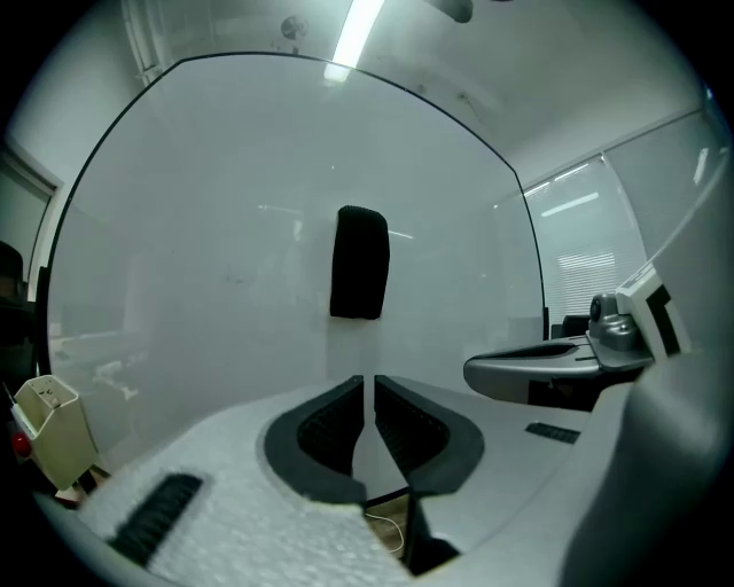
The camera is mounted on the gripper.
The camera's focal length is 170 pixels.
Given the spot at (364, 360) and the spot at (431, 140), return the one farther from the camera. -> spot at (431, 140)
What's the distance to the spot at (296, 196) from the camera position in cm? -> 16.7
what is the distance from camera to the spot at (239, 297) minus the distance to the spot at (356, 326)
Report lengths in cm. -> -4.0
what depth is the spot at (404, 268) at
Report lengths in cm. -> 20.9
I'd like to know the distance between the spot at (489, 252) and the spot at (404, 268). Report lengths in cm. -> 22.1
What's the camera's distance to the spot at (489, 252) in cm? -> 29.8
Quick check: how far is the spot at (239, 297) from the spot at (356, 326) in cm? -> 11.7
